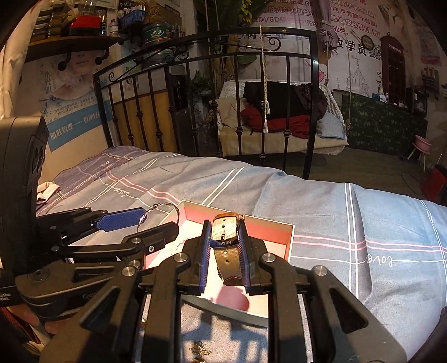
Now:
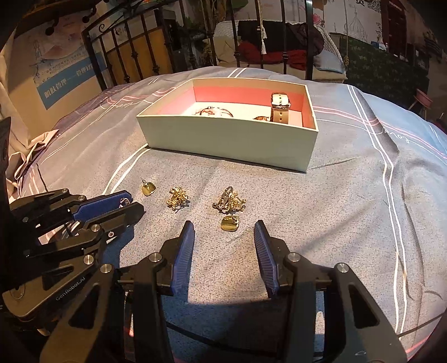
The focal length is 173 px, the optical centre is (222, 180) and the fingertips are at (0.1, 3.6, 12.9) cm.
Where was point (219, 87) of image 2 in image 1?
[208, 214]
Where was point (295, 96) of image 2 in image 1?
[283, 233]
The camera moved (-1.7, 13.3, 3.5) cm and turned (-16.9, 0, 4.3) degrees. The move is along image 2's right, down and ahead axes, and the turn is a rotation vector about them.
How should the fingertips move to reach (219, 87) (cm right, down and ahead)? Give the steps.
Same point in image 1: (208, 214)
Lens distortion: too large to triangulate
Estimated depth ≈ 26.8 cm
Right of the camera ≈ -0.6 cm
Down from the camera ≈ -16.1 cm
From the fingertips = (right, down, depth) − fingertips = (-0.6, -16.1, 26.8) − (0.1, 3.6, 12.9) = (-0.7, -19.7, 13.9) cm
Is that point where the fingertips would close? no
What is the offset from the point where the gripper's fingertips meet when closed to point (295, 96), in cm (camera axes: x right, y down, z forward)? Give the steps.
Same point in image 1: (283, 233)
Lens distortion: too large to triangulate
Estimated depth ≈ 23.1 cm
Right of the camera ≈ 11.6 cm
Down from the camera ≈ -13.3 cm
From the fingertips = (right, down, depth) − fingertips = (11.6, -13.3, 23.1) − (0.1, 3.6, 12.9) = (11.5, -16.9, 10.2) cm
Is that point where the fingertips would close? no
